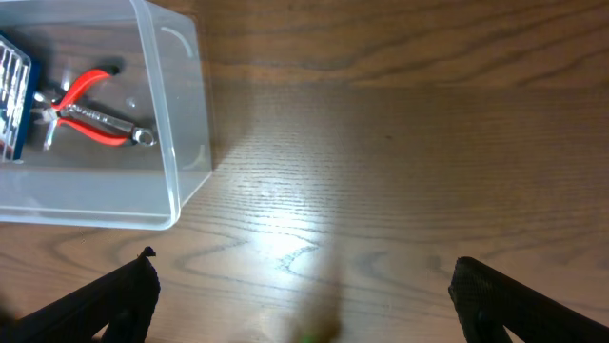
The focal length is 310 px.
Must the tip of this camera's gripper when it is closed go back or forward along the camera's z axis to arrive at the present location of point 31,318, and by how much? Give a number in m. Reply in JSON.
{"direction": "back", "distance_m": 0.034}

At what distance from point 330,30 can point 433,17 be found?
8.7cm

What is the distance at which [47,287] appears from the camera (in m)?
0.456

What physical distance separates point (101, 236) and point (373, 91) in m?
0.386

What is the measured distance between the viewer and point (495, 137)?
0.285m

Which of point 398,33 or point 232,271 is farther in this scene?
point 232,271

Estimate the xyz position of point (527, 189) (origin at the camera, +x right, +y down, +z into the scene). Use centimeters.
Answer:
(21.9, 1.8, 29.7)

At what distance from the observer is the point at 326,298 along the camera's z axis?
38.1cm

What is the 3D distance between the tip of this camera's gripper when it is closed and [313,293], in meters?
0.311

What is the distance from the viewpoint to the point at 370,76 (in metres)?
0.284

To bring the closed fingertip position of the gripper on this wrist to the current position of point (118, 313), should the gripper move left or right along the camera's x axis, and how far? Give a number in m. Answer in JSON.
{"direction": "left", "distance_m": 0.047}

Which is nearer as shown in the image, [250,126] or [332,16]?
[332,16]

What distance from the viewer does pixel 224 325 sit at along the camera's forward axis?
426mm

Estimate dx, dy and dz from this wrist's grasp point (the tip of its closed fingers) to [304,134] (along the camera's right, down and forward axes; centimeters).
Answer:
(0.3, -7.1, 21.9)

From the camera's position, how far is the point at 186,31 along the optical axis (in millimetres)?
287

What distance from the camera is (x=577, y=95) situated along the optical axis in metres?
0.263

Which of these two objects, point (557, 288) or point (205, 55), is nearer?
point (205, 55)

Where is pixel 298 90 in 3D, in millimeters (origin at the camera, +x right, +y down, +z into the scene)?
(-3, -77, 299)

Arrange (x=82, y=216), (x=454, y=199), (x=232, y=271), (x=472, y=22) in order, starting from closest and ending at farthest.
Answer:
(x=472, y=22)
(x=82, y=216)
(x=454, y=199)
(x=232, y=271)

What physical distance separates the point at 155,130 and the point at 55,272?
11.57 inches

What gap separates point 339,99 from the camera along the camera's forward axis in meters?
0.296

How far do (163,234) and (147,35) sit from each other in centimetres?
25.6

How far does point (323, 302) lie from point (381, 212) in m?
0.143

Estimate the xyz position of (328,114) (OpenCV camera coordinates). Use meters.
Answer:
(0.027, -0.054, 0.303)

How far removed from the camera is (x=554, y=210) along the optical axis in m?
0.299

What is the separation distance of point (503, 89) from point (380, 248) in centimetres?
19.7

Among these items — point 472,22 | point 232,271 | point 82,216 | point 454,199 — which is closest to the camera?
point 472,22
